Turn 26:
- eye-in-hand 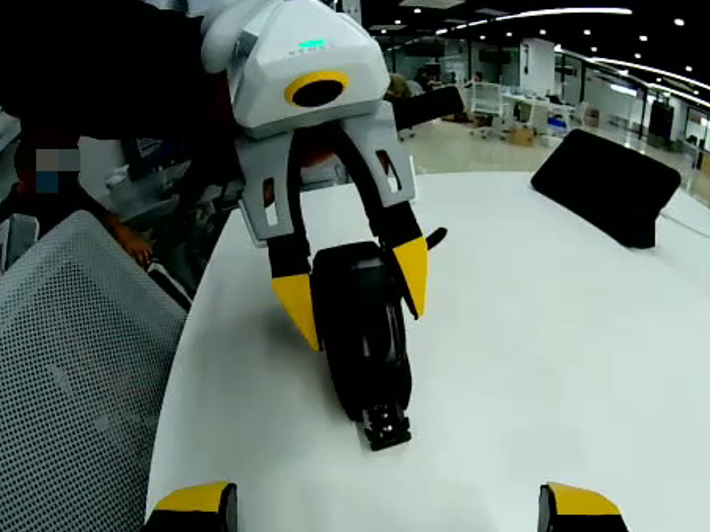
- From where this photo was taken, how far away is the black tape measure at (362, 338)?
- 165 millimetres
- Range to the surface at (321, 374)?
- 214 millimetres
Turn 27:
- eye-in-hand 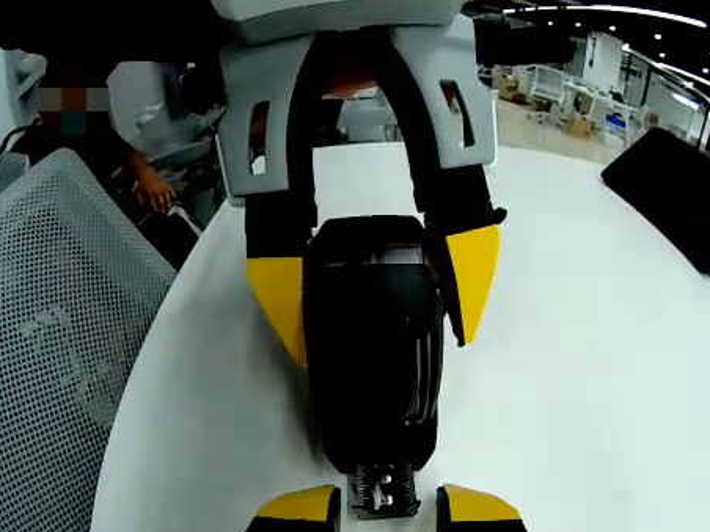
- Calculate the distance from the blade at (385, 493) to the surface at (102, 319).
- 233 millimetres
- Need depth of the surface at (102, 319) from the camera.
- 200 millimetres
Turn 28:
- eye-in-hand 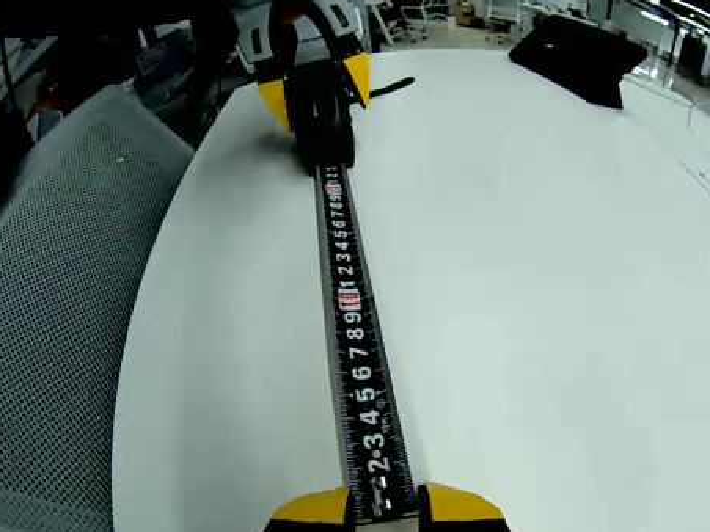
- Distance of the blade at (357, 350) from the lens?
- 144 millimetres
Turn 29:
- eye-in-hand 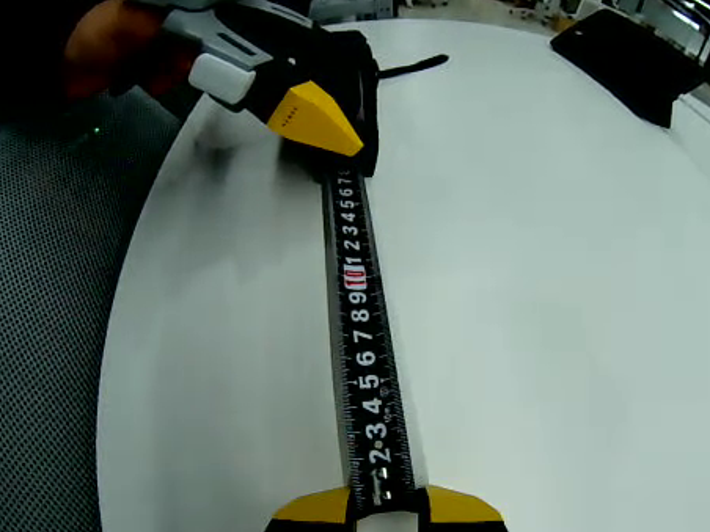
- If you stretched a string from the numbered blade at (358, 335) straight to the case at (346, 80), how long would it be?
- 150 millimetres
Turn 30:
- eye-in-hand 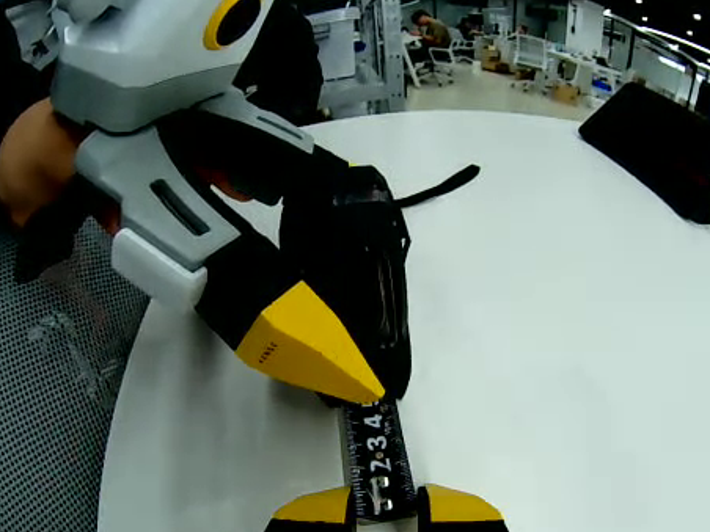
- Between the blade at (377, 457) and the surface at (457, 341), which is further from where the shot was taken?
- The surface at (457, 341)
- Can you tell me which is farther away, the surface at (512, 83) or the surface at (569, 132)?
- The surface at (512, 83)
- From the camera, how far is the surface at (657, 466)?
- 89 millimetres
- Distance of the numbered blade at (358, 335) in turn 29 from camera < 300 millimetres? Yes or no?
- Yes
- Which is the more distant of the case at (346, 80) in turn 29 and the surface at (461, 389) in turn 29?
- The case at (346, 80) in turn 29
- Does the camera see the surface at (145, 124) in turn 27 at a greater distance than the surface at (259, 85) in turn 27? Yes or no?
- Yes
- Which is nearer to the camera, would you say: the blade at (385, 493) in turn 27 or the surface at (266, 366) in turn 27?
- The blade at (385, 493) in turn 27
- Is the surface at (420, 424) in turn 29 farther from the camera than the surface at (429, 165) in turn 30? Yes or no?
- No
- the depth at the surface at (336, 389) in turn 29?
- 137 millimetres
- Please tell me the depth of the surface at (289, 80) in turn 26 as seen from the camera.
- 119 millimetres
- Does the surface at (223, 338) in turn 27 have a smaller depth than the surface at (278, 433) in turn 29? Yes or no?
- No
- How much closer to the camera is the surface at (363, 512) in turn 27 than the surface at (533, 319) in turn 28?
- 47 millimetres
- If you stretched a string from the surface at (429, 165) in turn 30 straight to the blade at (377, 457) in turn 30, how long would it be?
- 268 millimetres
